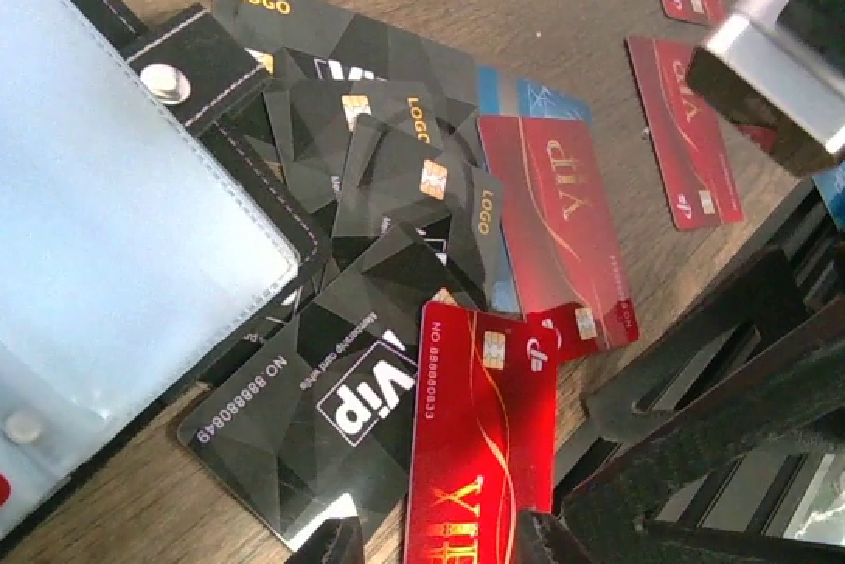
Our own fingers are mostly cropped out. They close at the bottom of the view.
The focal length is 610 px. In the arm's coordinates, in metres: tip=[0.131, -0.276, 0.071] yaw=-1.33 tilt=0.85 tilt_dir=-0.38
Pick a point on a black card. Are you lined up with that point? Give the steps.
Black card: pixel (303, 432)
Where the gripper would land if it went straight down: (300, 523)
Offset right in the picture ≈ 0.000 m
Offset up in the picture ≈ 0.022 m
Picture right, in the arm's axes = (cos(yaw), sin(yaw)) = (cos(-1.33), sin(-1.33)) = (0.238, -0.971)
Picture up, in the arm's axes = (-sin(yaw), cos(yaw)) = (0.971, 0.238)
Move = offset right * picture right + offset up * picture up = 0.000 * (0.238, -0.971) + 0.022 * (0.971, 0.238) = (0.021, 0.005) m
Goal = tip + move = (0.131, -0.276) + (0.021, 0.005) = (0.152, -0.271) m
Length of the move = sqrt(0.021^2 + 0.005^2) = 0.022 m
Lined up (within 0.02 m)? 0.022 >= 0.02, so no
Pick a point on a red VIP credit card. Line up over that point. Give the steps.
Red VIP credit card: pixel (701, 188)
Where the gripper would land if it went straight down: (300, 523)
Offset right in the picture ≈ 0.177 m
Offset up in the picture ≈ 0.130 m
Picture right, in the arm's axes = (cos(yaw), sin(yaw)) = (cos(-1.33), sin(-1.33)) = (0.238, -0.971)
Picture up, in the arm's axes = (-sin(yaw), cos(yaw)) = (0.971, 0.238)
Move = offset right * picture right + offset up * picture up = 0.177 * (0.238, -0.971) + 0.130 * (0.971, 0.238) = (0.168, -0.141) m
Goal = tip + move = (0.131, -0.276) + (0.168, -0.141) = (0.299, -0.417) m
Length of the move = sqrt(0.168^2 + (-0.141)^2) = 0.219 m
Lined up to begin with (within 0.02 m)? 0.219 >= 0.02, so no
